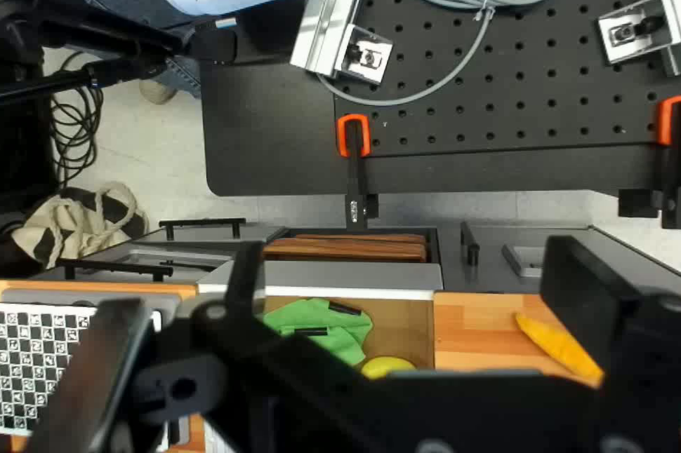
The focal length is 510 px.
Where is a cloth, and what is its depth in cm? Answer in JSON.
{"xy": [307, 313], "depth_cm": 78.8}
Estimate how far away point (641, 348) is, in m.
0.095
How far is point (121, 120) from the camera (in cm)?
140.5
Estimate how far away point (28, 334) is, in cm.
75.9
